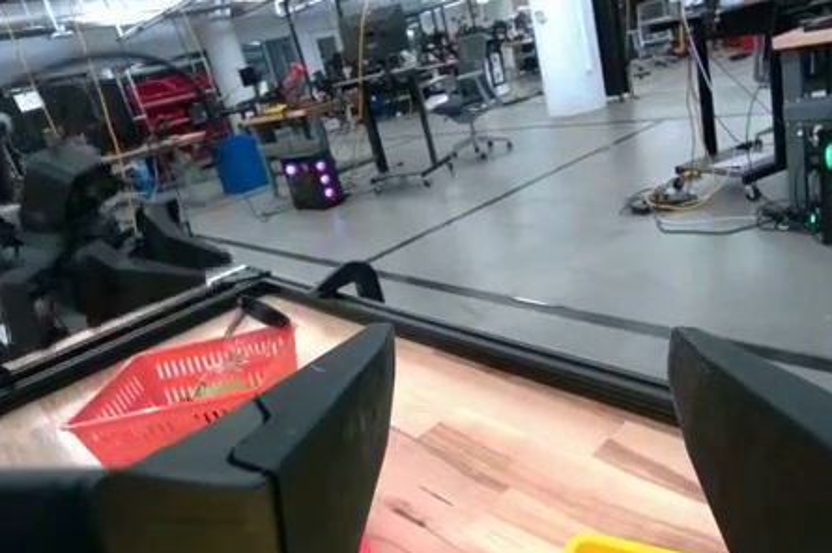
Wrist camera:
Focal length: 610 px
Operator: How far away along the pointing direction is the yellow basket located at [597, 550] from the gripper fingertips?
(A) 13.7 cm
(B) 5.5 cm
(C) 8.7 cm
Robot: C
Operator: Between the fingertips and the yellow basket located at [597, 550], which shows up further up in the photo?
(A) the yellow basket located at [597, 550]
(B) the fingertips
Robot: B
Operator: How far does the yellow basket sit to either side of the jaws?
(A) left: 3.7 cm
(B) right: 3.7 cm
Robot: B
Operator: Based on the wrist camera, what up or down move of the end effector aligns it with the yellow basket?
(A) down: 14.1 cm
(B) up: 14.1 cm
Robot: A
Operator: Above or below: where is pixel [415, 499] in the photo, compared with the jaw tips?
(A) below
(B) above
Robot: A
